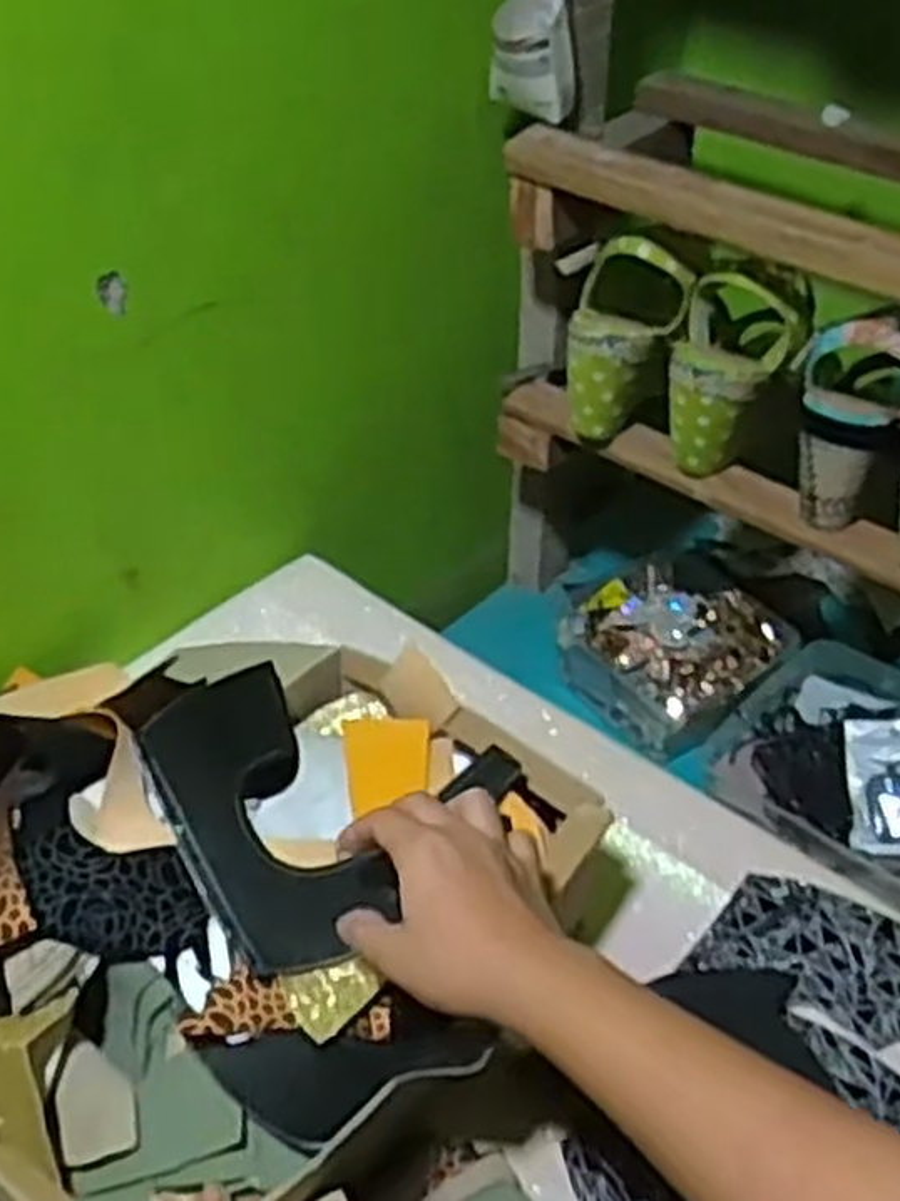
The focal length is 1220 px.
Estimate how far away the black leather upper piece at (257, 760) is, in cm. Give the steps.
Endpoints: (183, 693), (343, 959)
True span ≈ 16.1 cm
Span in pixels = √((343 − 183)² + (959 − 693)²) = 310 px
Depth = focal length × true span ÷ span in pixels = 1220 × 16.1 ÷ 310 = 63.4 cm
